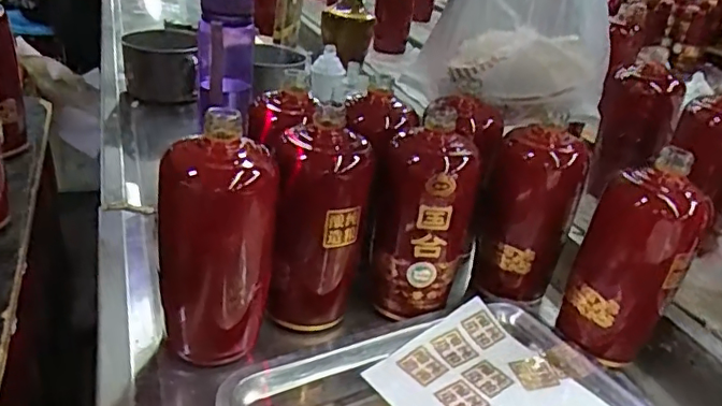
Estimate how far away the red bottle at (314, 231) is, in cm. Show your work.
Edge pixels: (327, 101), (317, 331)
Real size ≈ 19.2 cm
Size in the image = √((327 − 317)² + (331 − 101)²) = 230 px
Focal length ≈ 600 px
Distance from the camera = focal length × real size / size in the image = 600 × 19.2 / 230 = 50.1 cm
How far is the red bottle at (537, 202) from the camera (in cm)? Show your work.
Edge pixels: (556, 121), (493, 300)
Real size ≈ 18.1 cm
Size in the image = √((556 − 493)² + (300 − 121)²) = 190 px
Distance from the camera = focal length × real size / size in the image = 600 × 18.1 / 190 = 57.2 cm
